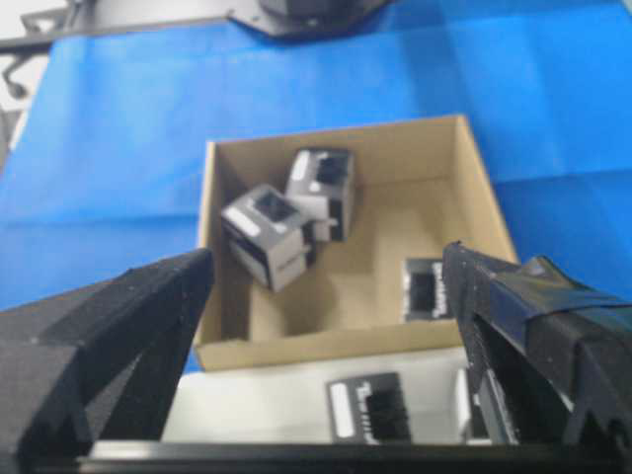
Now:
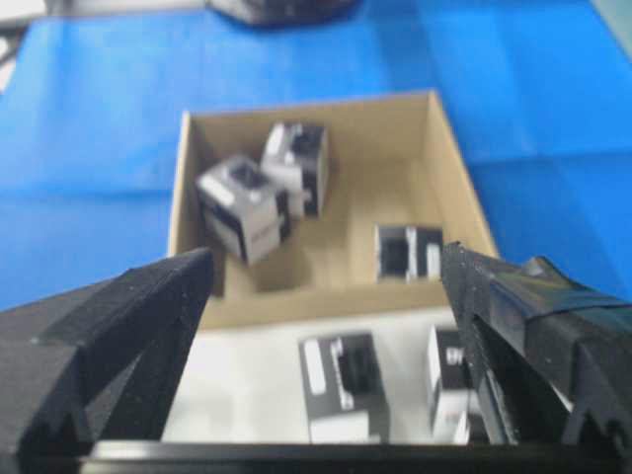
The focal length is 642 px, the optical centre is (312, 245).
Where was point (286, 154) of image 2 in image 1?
[312, 183]
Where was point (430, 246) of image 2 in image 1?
hidden
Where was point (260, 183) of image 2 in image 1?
[285, 214]
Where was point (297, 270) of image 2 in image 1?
[324, 300]
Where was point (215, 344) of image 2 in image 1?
[242, 384]
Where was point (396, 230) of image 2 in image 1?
[423, 263]
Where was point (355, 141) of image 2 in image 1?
[380, 165]
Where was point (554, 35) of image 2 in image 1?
[585, 43]
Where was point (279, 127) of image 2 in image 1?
[305, 155]
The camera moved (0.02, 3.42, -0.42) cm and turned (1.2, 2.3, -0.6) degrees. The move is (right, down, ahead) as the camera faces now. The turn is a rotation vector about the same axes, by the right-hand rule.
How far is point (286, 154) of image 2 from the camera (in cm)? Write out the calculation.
Same point in image 1: (312, 183)
Lens distortion: small
Without the rotation = (312, 183) rotated by (-1.2, -2.3, 0.6) degrees = (287, 196)
Disparity in y = 196 - 154 = 42 px
Pixels from centre = 196 - 245 = -49 px
Depth = (focal length * move down - pixels from centre * move ahead) / disparity = (642 * 3.42 - (-49) * (-0.42)) / 42 = (2195.64 - 20.58) / 42 = 2175.06 / 42 = 51.8 cm
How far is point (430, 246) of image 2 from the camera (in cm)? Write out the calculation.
Same point in image 1: hidden, so can't triangulate
Depth by eye ~ 44.7 cm
